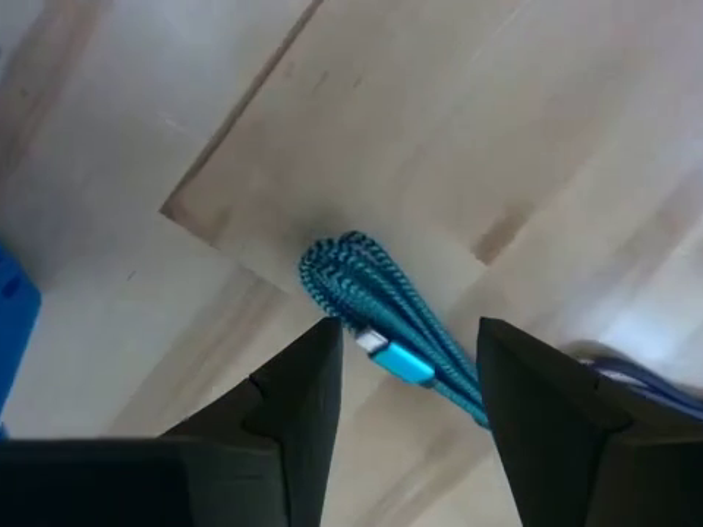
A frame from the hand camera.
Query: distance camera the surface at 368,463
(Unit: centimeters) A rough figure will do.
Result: 18 cm
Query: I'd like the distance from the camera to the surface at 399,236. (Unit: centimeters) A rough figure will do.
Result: 14 cm
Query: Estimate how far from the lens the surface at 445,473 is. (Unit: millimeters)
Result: 185 mm
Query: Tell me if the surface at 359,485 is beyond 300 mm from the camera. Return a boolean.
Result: False
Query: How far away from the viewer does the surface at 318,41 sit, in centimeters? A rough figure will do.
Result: 12 cm
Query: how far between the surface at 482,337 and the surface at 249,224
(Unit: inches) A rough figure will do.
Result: 3 in
